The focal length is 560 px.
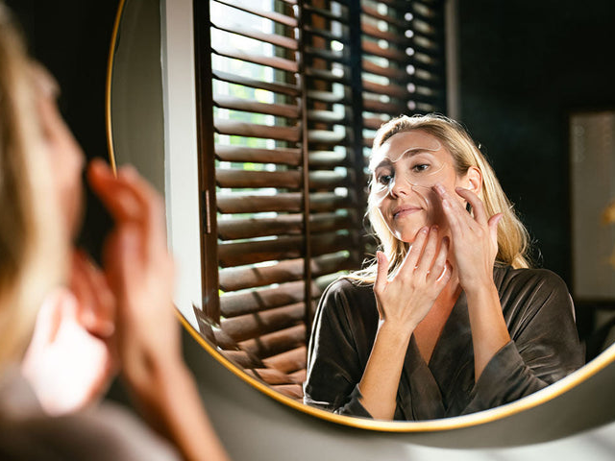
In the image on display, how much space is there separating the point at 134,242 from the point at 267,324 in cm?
18

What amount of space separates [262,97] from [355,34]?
0.40 feet

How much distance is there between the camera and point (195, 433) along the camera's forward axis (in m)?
0.60

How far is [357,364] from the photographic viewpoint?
585mm

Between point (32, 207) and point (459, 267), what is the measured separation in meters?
0.45

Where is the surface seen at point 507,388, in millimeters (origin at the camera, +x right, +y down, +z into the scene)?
(187, 147, 526)

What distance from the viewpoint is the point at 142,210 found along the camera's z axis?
0.64 metres

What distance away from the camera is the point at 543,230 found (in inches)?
19.8

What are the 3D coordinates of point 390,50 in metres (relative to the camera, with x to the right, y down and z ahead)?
(0.08, -0.18, 0.55)

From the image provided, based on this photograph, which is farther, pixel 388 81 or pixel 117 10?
pixel 117 10

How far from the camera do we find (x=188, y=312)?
25.4 inches

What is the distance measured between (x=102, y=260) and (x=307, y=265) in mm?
242

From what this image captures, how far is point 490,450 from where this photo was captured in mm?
553

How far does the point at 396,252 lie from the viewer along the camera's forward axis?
1.86 ft

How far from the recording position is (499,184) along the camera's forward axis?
52 centimetres

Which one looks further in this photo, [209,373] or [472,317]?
[209,373]

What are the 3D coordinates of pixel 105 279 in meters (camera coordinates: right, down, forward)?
(-0.23, 0.06, 0.64)

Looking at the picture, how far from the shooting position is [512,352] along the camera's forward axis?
52 centimetres

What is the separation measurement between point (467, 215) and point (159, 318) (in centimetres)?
34

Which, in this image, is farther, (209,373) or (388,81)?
(209,373)

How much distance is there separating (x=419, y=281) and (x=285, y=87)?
0.83ft
